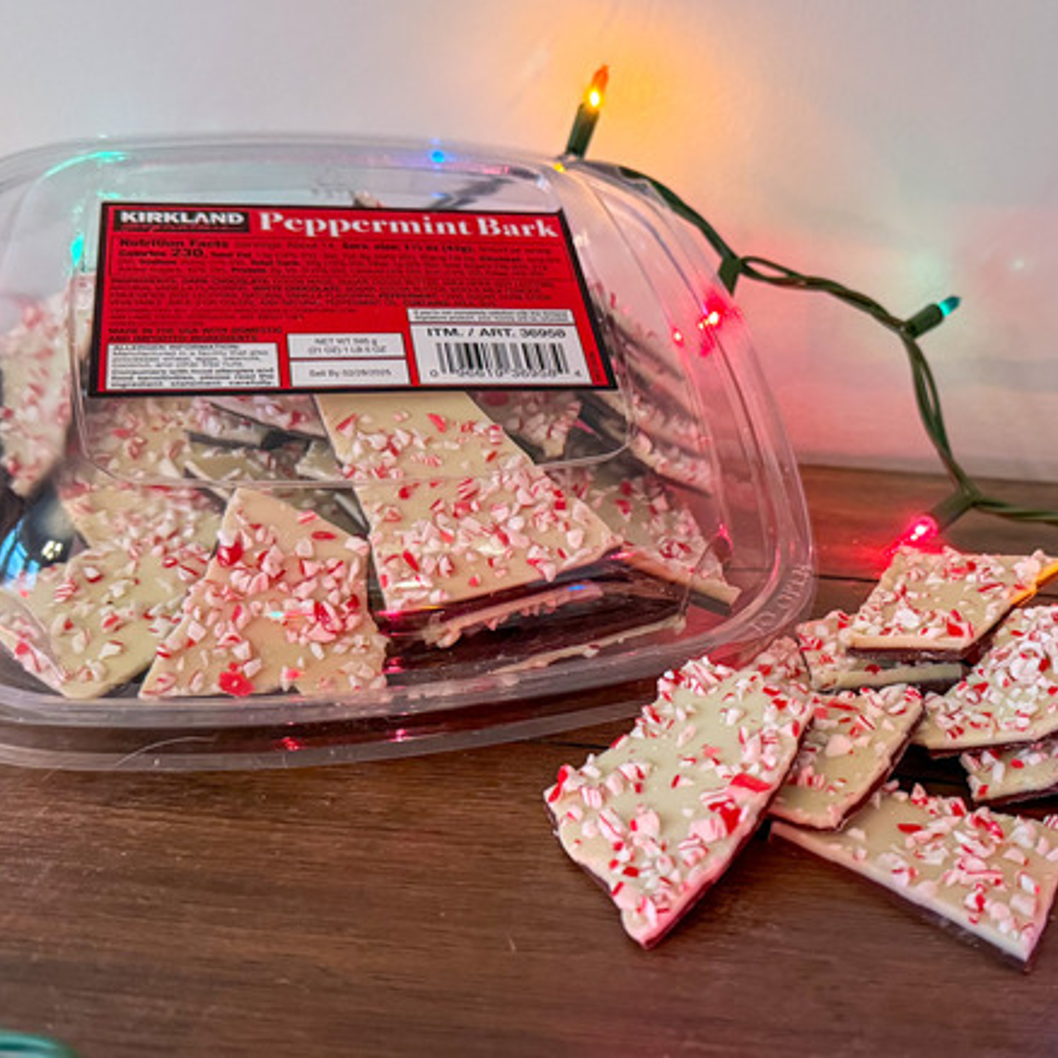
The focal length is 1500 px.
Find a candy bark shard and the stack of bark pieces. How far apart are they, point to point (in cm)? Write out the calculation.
Candy bark shard: at (455, 501), depth ≈ 37.3 cm
Stack of bark pieces: at (865, 723), depth ≈ 36.0 cm
Gap across the image ≈ 11.4 cm
Depth gap = 37.3 − 36.0 = 1.3 cm
Distance = √(gap across the image² + depth gap²) = √(11.4² + 1.3²) = 11.5 cm
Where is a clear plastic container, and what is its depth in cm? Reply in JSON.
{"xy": [100, 501], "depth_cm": 36.5}
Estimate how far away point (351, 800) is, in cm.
34.5
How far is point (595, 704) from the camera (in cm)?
38.2
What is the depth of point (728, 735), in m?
0.347
